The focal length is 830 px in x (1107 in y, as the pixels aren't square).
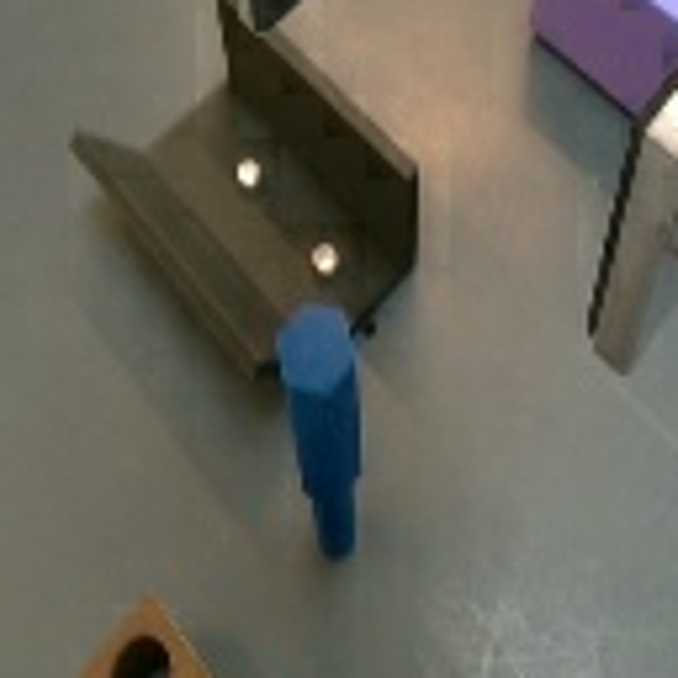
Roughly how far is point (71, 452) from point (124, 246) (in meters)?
0.076

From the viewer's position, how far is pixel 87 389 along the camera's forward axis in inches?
13.54

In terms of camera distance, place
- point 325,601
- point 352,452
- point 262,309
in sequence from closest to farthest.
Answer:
point 352,452 → point 325,601 → point 262,309

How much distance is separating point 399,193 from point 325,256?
4.4cm

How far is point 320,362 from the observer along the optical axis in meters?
0.226

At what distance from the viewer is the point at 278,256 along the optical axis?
358 millimetres

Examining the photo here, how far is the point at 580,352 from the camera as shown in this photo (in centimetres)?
33.7

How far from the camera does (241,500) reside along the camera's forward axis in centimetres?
32.0

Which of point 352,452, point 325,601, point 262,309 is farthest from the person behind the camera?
point 262,309

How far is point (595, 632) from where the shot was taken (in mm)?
291

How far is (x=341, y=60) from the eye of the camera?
0.411m

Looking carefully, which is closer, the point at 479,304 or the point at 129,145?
the point at 479,304

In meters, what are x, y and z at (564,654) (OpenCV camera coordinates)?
(0.080, 0.083, 0.289)

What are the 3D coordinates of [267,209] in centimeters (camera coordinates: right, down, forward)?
(-3.1, -4.3, 36.9)

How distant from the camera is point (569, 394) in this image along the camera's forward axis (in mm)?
329

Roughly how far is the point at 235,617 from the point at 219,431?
57 mm

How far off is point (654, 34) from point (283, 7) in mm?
242

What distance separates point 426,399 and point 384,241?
57mm

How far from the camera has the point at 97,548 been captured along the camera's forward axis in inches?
12.45

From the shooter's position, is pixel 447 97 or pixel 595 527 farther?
pixel 447 97

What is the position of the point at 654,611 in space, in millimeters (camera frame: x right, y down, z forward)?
(114, 74, 292)

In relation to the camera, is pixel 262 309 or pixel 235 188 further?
pixel 235 188

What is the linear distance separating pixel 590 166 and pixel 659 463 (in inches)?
4.49
